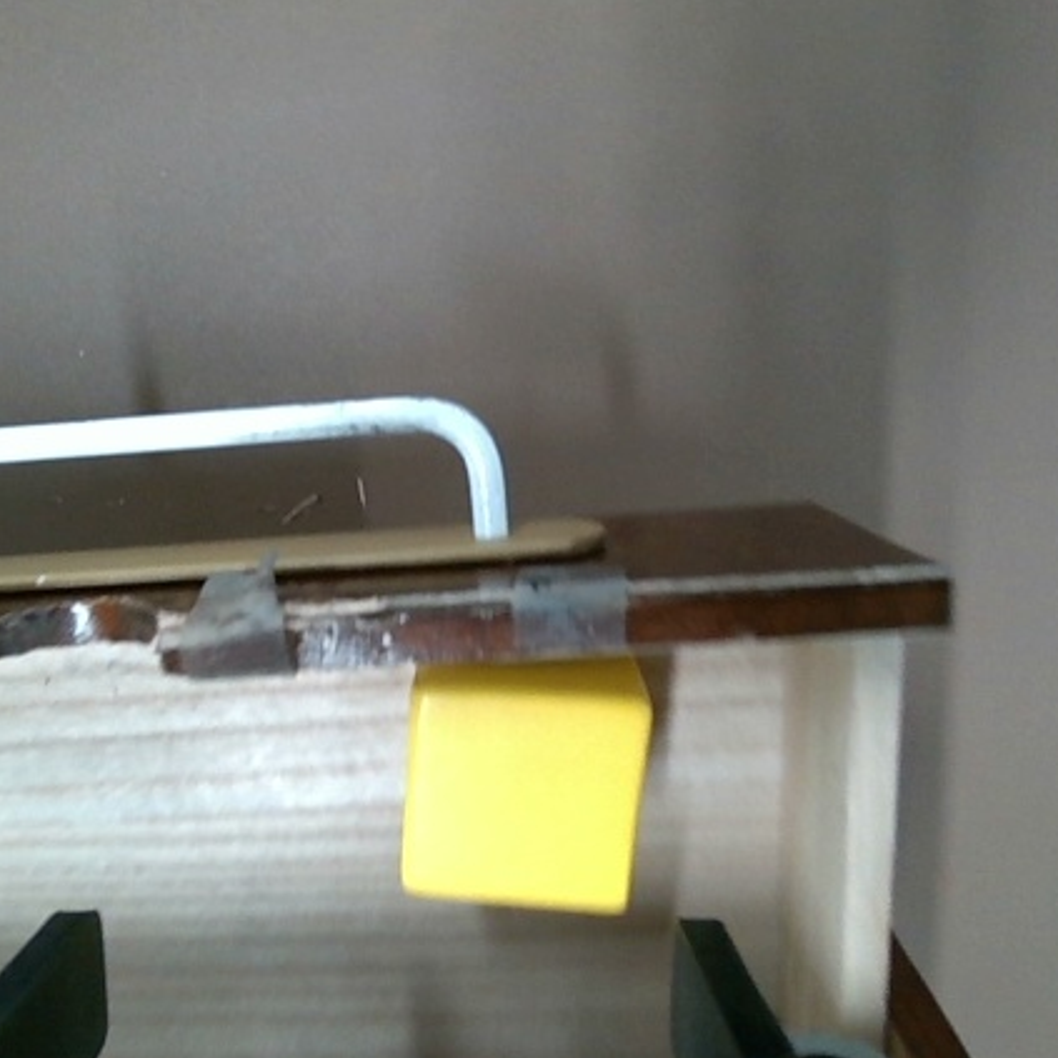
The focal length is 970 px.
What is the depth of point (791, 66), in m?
0.313
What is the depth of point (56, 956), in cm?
13.3
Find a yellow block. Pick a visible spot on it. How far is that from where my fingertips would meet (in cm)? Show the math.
Where the fingertips would meet: pixel (397, 941), depth ≈ 16.4 cm
Yellow block: pixel (523, 786), depth ≈ 19.9 cm
Ahead = object depth − fingertip depth = 19.9 − 16.4 = 3.5 cm
Right of the fingertips ≈ 2.4 cm
Down from the fingertips ≈ -1.9 cm
Distance = √(ahead² + right² + down²) = √(3.5² + 2.4² + (-1.9)²) = 4.6 cm
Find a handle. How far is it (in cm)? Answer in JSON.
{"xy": [133, 441], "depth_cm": 20.4}
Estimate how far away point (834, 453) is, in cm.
34.9
